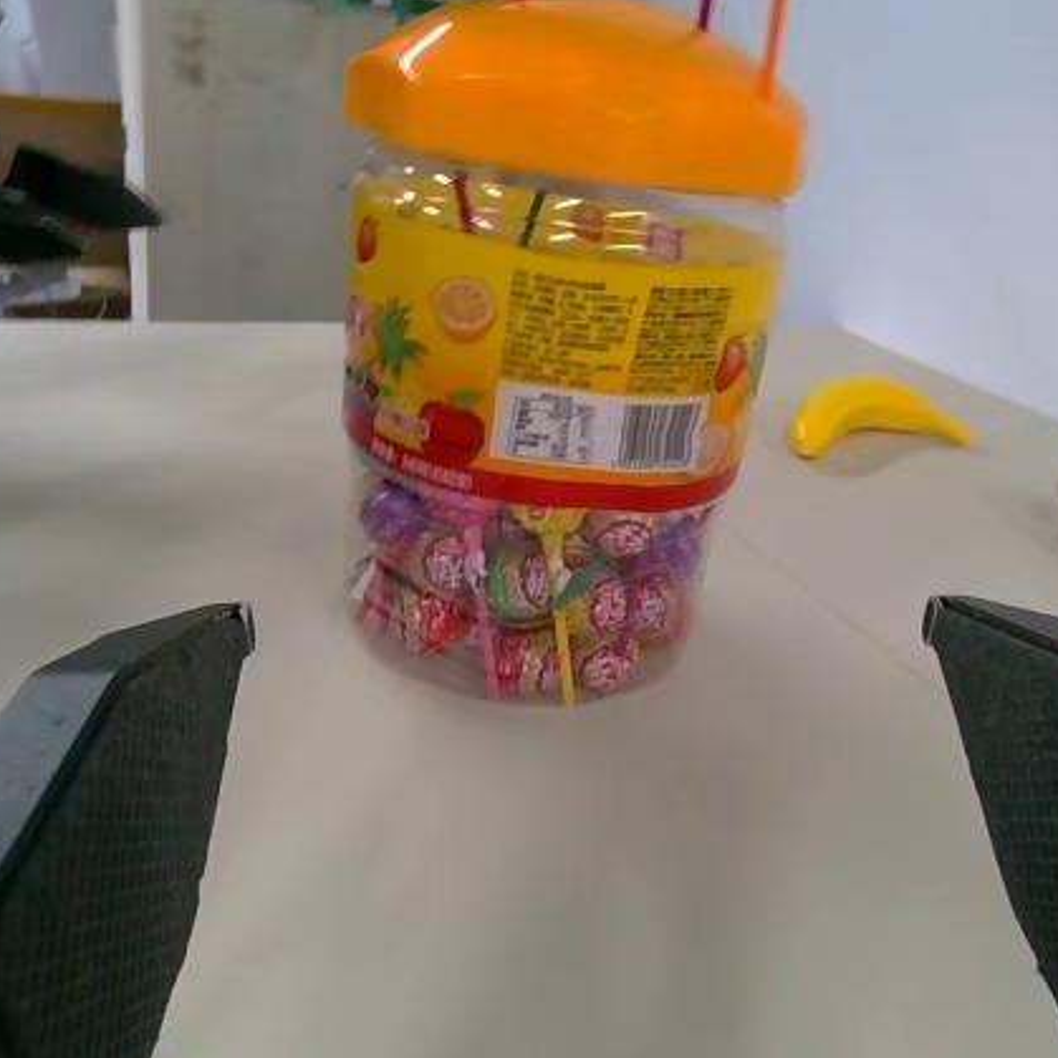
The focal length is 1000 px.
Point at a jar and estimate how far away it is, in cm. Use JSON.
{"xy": [559, 357], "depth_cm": 27.4}
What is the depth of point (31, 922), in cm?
5.9
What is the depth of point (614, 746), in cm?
33.2
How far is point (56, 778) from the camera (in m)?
0.064
